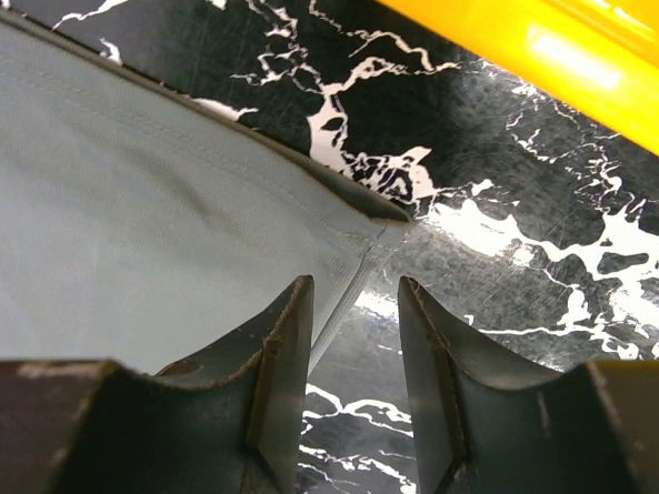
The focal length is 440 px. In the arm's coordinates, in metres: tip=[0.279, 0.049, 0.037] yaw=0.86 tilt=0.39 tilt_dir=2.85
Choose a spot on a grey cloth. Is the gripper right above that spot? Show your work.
Grey cloth: at (157, 222)
Where the gripper would land: (367, 245)
Gap right in the picture ≈ -0.088 m
Gap up in the picture ≈ 0.006 m
Picture right, in the arm's axes = (cos(yaw), sin(yaw)) = (cos(0.86), sin(0.86)) = (0.652, 0.758)
Picture up, in the arm's axes = (-sin(yaw), cos(yaw)) = (-0.758, 0.652)
Move = gap right · picture right + gap up · picture up = -0.088 · (0.652, 0.758) + 0.006 · (-0.758, 0.652) = (-0.062, -0.063) m
New position = tip + move = (0.279, 0.049) + (-0.062, -0.063) = (0.217, -0.014) m
Distance to move = √((-0.062)² + (-0.063)²) = 0.088 m
Lined up (within 0.02 m)? 0.088 ≥ 0.02, so no
